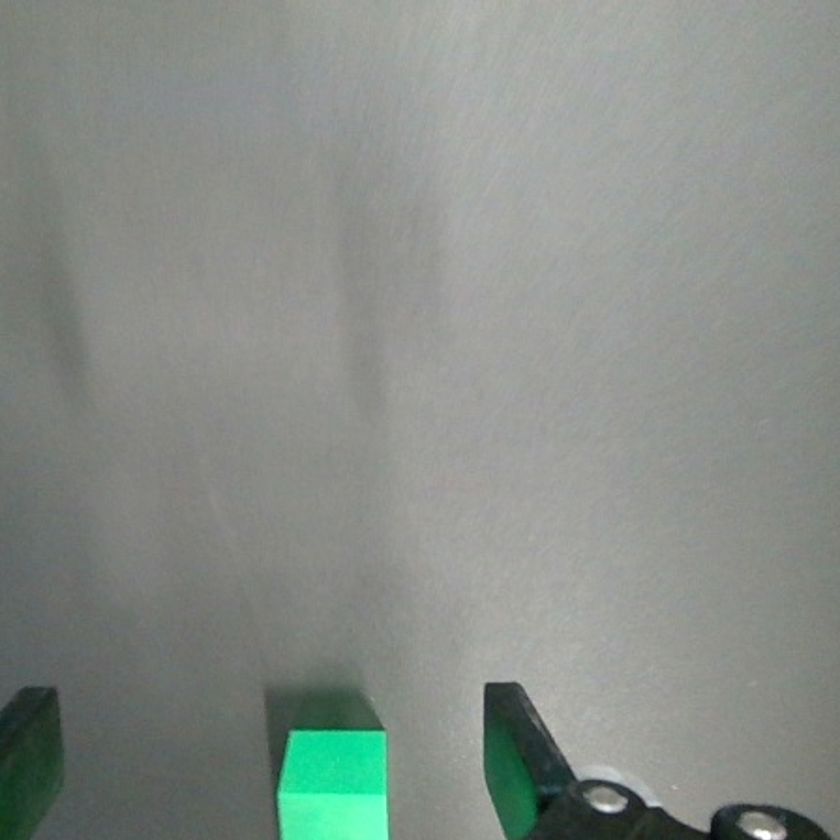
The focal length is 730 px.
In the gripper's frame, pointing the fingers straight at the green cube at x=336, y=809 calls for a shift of 1.5 cm to the right and 5.3 cm down.
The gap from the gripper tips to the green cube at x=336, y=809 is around 8.0 cm.
